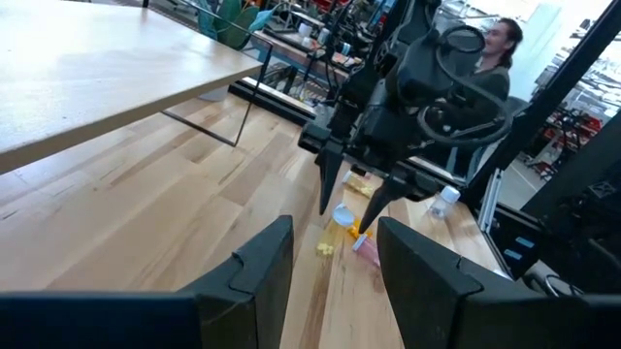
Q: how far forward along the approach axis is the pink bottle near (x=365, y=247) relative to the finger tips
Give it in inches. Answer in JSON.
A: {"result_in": 10.9}
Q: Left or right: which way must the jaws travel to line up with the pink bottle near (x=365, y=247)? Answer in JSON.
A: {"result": "right"}
